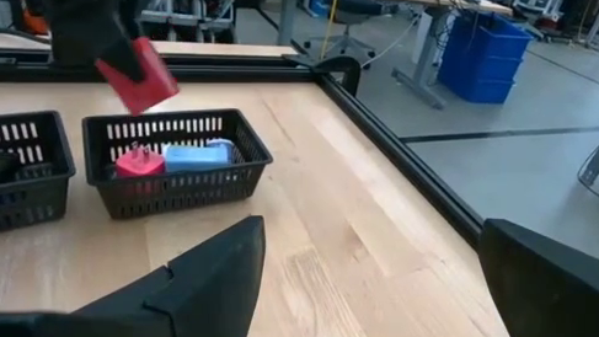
Distance between the spot at pixel x=431, y=135 and the spot at pixel x=265, y=64 please
(A) 77.9 in
(B) 110.2 in
(C) 55.1 in
(D) 38.9 in
Answer: (A)
Is the spot at pixel x=124, y=196 located more distant from the camera compared to the spot at pixel x=442, y=215?
(A) No
(B) Yes
Answer: (A)
For this image, determine the depth of the spot at pixel x=481, y=162.
(A) 88.9 in
(B) 59.8 in
Answer: (A)
So how far away from us is the spot at pixel x=265, y=64 in this picture?
(A) 6.8 in
(B) 27.1 in
(C) 54.2 in
(D) 13.5 in
Answer: (B)
